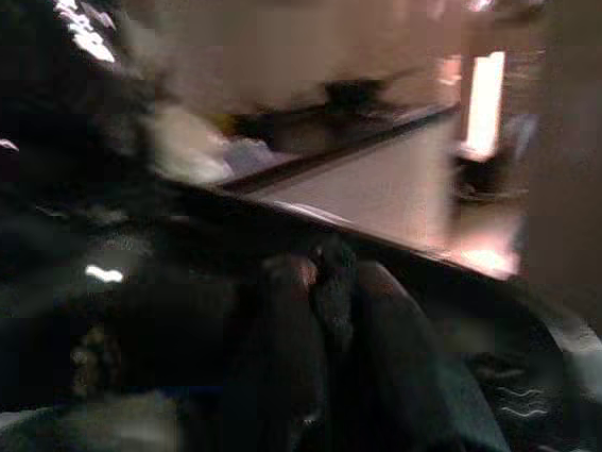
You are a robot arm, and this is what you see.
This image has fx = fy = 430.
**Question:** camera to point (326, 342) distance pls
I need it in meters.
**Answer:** approximately 0.068 meters

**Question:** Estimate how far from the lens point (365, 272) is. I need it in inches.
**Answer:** approximately 3.3 inches

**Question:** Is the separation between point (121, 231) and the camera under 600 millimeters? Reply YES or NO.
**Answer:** YES

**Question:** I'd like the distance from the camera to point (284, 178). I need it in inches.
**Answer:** approximately 36.0 inches

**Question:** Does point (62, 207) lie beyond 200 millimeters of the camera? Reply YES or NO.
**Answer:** YES

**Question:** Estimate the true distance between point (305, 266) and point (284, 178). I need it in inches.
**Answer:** approximately 33.0 inches

